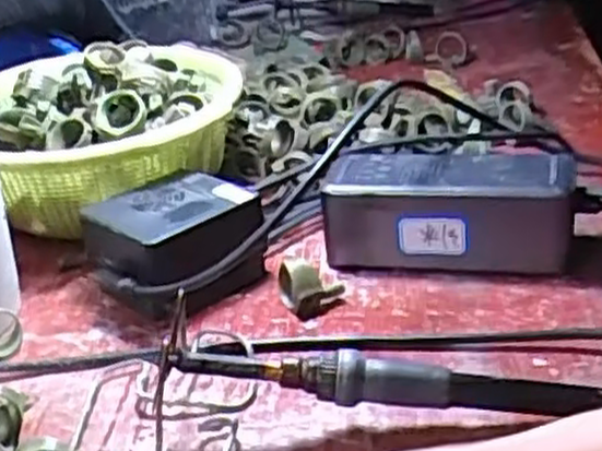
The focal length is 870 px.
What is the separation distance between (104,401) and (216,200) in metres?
0.129

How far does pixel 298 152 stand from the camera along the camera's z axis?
0.591 meters

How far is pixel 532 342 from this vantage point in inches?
15.87

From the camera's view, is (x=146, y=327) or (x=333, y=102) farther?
(x=333, y=102)

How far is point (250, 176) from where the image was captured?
627 millimetres

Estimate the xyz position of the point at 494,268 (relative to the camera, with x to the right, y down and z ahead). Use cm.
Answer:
(10.1, 2.3, 46.6)

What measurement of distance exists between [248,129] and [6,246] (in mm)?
218

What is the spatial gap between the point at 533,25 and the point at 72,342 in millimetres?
650

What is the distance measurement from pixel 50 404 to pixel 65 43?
403mm

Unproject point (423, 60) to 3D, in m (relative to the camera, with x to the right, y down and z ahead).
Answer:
(0.115, -0.156, 0.839)

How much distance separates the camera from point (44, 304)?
0.488 metres

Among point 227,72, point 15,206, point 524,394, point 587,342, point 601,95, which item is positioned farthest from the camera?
point 601,95

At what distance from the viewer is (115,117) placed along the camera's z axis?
534mm

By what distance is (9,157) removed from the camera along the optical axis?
48.4 centimetres

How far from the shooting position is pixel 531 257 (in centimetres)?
45.8

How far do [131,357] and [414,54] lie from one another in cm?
50.9

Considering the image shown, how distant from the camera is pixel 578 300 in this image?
0.435 metres

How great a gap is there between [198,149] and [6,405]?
22.0cm

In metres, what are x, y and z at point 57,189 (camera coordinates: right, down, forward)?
(-0.144, -0.021, 0.506)

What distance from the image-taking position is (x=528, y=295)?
17.45 inches

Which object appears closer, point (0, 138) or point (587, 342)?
point (587, 342)

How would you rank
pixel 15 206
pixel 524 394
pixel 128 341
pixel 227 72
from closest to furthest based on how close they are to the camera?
1. pixel 524 394
2. pixel 128 341
3. pixel 15 206
4. pixel 227 72
